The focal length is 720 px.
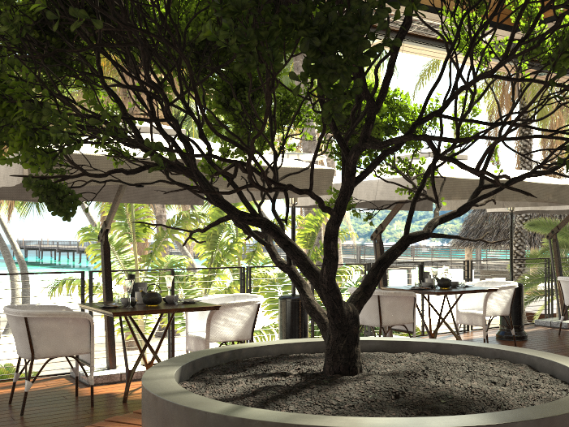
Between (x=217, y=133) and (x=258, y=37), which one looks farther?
(x=217, y=133)

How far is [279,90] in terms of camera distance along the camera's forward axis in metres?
3.76

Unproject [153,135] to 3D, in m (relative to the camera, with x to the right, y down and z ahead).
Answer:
(-1.06, -0.63, 5.92)

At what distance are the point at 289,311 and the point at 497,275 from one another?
121 ft

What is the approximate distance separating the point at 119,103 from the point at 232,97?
121 cm

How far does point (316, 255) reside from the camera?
47.3 feet

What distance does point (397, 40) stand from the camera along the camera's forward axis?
1.29m

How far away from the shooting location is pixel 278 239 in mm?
2557

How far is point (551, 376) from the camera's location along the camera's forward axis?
8.58ft

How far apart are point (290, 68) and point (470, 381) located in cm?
2466

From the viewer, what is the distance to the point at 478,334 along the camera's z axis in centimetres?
956

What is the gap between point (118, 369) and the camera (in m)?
6.72

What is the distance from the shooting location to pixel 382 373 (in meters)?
2.44

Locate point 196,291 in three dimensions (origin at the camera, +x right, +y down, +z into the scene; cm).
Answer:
(-164, 144, 1342)

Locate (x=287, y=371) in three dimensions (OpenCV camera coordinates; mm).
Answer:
(12, 573, 2600)

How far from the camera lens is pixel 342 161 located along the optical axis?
7.29 ft

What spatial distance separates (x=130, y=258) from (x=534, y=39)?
40.3 feet

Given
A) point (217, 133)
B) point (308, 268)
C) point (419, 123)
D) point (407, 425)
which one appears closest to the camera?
point (217, 133)

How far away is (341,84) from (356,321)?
131 centimetres

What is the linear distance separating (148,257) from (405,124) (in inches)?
393

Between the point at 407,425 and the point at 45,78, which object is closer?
the point at 407,425

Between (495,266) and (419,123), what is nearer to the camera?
(419,123)

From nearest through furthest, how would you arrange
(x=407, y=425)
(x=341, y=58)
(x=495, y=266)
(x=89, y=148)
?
(x=341, y=58) < (x=407, y=425) < (x=89, y=148) < (x=495, y=266)
